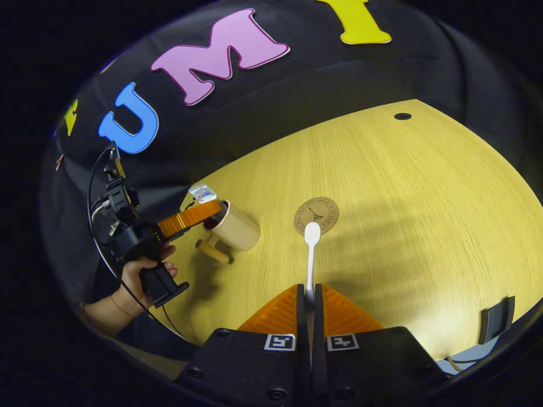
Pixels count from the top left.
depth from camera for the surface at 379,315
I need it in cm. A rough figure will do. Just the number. 16
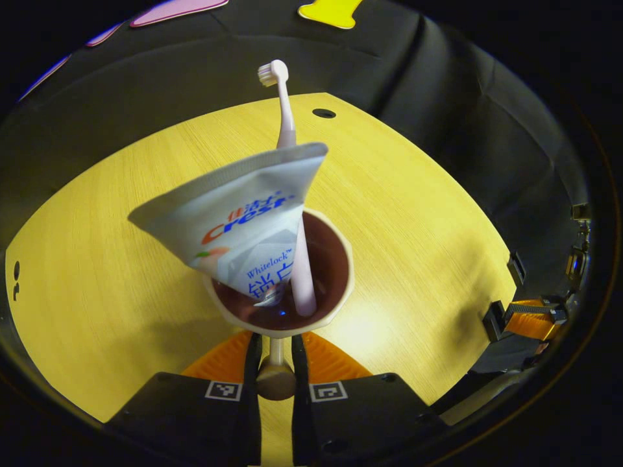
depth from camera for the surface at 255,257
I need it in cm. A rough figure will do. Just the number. 7
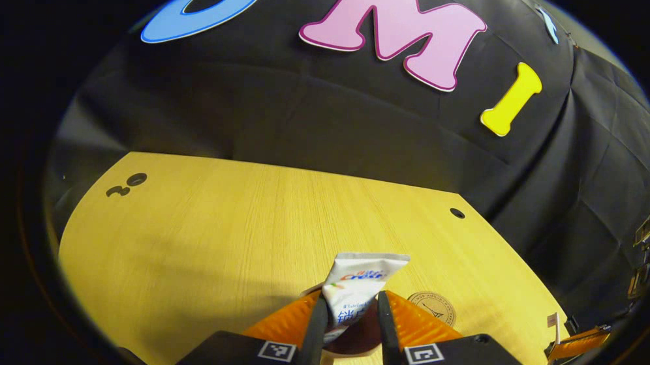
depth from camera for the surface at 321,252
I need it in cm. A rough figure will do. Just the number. 29
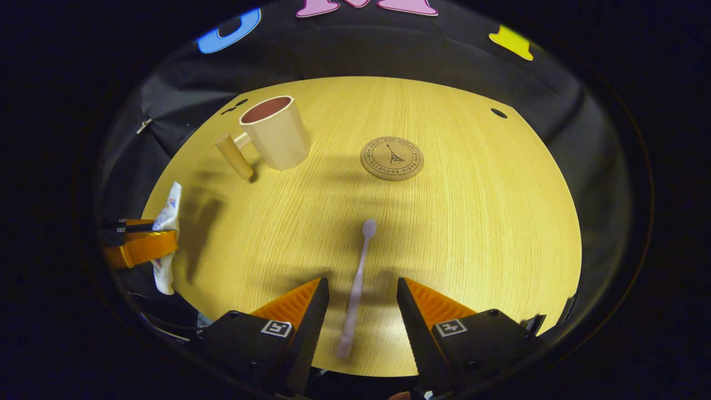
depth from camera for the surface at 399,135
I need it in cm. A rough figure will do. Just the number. 28
